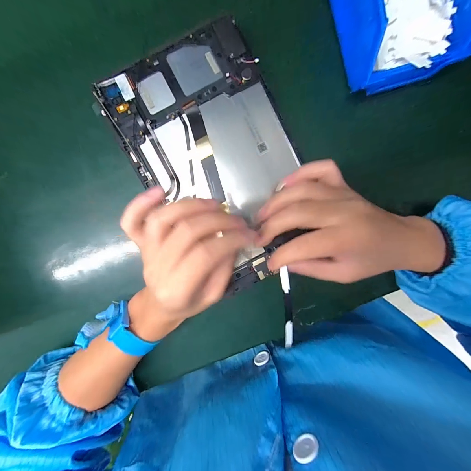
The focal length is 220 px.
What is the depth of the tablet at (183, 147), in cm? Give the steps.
Endpoints: (151, 54), (269, 274)
Real size ~ 24.3 cm
Size in pixels = sqrt((269 - 151)**2 + (274 - 54)**2) = 250 px
Distance = focal length * real size / size in pixels = 220 * 24.3 / 250 = 21.4 cm
